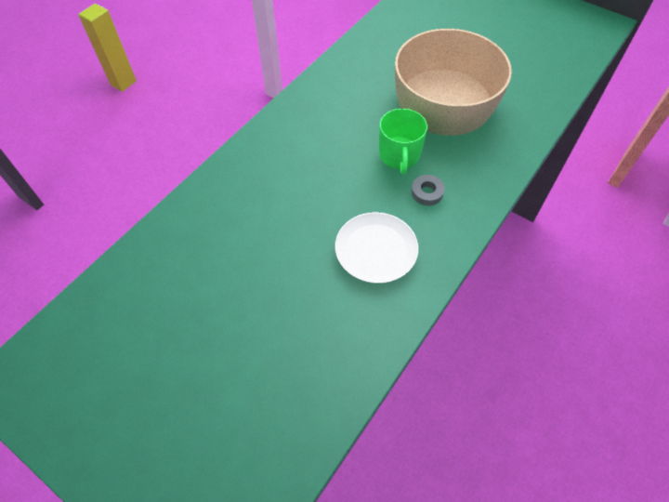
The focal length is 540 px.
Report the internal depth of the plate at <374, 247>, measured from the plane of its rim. Approximately 0.015 m
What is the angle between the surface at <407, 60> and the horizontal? Approximately 82 deg
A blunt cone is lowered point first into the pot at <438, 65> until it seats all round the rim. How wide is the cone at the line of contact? Approximately 0.244 m
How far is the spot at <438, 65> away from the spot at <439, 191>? Approximately 0.393 m
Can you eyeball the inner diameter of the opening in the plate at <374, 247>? Approximately 0.156 m
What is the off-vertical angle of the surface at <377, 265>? Approximately 90 deg
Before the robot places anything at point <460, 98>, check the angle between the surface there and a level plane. Approximately 0 deg
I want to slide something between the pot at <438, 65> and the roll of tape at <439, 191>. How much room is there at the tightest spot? Approximately 0.128 m
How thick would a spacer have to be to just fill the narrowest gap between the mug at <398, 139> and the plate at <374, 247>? Approximately 0.097 m
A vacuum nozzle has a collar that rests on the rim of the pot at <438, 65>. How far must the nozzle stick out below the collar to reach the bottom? Approximately 0.100 m
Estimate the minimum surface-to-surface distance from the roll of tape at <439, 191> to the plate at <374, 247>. Approximately 0.069 m
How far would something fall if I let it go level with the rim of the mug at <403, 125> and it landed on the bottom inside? Approximately 0.081 m
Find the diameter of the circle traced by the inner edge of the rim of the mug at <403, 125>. Approximately 0.095 m
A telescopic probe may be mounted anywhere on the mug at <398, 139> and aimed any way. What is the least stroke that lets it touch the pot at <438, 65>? Approximately 0.027 m
